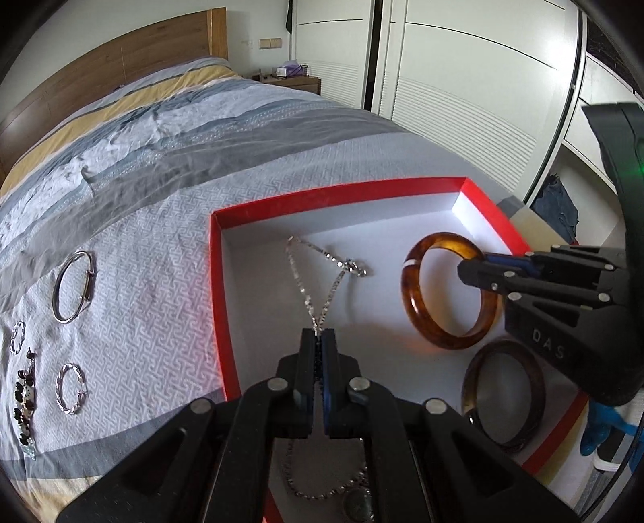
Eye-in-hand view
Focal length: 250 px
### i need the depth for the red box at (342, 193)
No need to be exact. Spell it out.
six inches

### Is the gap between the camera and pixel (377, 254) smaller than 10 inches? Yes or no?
yes

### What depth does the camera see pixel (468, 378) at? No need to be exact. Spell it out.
four inches

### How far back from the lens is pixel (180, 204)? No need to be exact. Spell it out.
eight inches

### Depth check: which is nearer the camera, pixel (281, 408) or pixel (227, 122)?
pixel (281, 408)

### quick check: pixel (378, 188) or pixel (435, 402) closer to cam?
pixel (435, 402)

